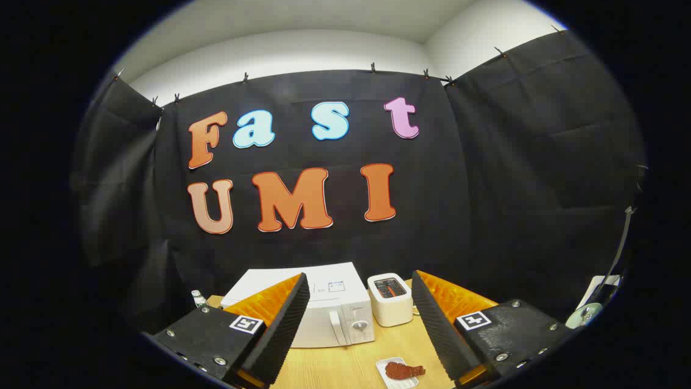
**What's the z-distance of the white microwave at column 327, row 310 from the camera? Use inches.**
14.9 inches.

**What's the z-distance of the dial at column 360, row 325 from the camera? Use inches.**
15.2 inches.

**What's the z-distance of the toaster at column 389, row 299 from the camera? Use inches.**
18.9 inches.

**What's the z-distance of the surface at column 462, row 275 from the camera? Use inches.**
36.1 inches.

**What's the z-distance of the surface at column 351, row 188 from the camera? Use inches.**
35.0 inches.

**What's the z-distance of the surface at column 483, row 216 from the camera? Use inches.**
33.4 inches.

